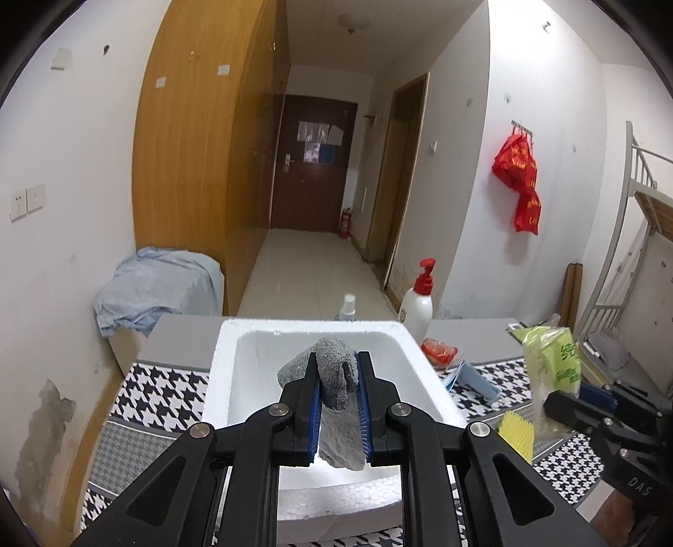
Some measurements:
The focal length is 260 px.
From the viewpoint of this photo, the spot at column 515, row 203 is 1261 mm away.
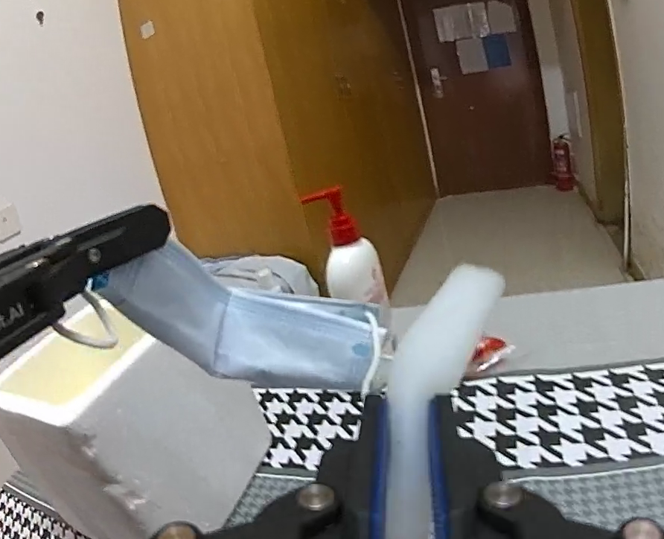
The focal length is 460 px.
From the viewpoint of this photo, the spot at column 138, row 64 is 1538 mm away.
